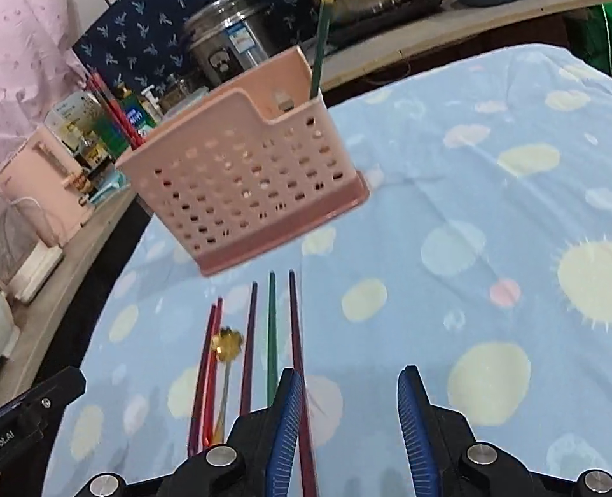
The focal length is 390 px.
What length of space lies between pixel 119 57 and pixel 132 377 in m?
1.275

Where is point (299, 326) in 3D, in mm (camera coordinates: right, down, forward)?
(-5, 55, 277)

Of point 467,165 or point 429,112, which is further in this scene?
point 429,112

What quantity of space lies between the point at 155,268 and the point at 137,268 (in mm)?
49

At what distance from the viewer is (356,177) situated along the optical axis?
34.9 cm

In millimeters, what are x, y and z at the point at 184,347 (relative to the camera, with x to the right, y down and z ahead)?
(-108, 84, 329)

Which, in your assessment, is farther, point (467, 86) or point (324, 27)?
point (467, 86)

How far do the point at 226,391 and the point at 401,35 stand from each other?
718 mm

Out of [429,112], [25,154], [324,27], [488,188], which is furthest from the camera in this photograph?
[25,154]

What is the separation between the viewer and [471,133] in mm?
349

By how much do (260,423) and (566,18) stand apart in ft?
3.188

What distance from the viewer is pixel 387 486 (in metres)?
0.165

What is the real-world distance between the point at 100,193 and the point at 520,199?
0.912m

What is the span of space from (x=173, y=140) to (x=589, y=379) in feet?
1.072

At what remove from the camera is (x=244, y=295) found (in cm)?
33.7

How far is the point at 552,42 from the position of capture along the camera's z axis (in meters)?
0.621

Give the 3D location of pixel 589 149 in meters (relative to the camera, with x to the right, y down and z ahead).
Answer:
(0.225, -0.086, 0.253)

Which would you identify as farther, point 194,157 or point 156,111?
point 156,111

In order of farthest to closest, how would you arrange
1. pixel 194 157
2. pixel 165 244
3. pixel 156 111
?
1. pixel 156 111
2. pixel 165 244
3. pixel 194 157

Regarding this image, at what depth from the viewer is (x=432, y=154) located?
1.153 ft

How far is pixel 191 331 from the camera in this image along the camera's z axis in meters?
0.340

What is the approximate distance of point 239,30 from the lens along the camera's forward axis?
0.876 m

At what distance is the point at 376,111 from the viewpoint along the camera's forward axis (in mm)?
495
